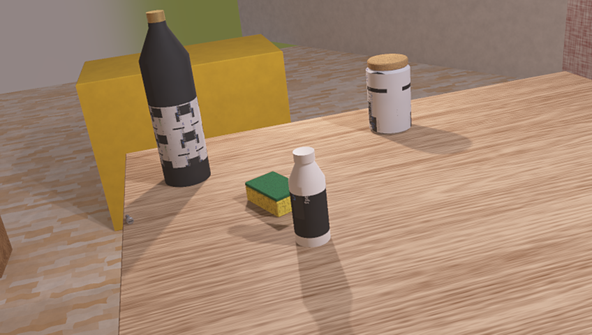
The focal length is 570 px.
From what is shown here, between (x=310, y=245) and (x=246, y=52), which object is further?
(x=246, y=52)

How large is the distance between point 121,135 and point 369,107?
4.695ft

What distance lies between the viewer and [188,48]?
262.1 cm

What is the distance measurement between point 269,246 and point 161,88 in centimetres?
34.7

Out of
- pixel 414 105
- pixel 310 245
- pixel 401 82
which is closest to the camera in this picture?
pixel 310 245

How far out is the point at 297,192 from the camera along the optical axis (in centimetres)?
79.1

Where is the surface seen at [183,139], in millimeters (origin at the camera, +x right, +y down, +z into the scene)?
(-201, -50, 1022)

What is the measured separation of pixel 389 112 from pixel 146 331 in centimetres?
67.2

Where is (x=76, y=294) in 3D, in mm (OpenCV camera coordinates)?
(-794, 458, 2075)

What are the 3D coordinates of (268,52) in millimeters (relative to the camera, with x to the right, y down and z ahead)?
(-114, -473, 2365)

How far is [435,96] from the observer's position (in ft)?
4.53

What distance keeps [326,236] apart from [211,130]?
65.42 inches

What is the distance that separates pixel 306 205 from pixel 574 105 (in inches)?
29.37

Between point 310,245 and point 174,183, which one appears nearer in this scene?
point 310,245

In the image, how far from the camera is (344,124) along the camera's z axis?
127.0 centimetres

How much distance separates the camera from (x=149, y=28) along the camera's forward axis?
3.194 ft

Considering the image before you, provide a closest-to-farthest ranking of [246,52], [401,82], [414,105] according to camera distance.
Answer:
1. [401,82]
2. [414,105]
3. [246,52]

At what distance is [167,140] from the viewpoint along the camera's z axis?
1.02 meters

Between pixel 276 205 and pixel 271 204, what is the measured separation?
14 millimetres

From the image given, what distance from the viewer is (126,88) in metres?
2.27

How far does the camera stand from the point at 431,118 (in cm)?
124.4

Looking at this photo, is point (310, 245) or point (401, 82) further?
point (401, 82)

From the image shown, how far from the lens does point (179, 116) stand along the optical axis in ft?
3.30
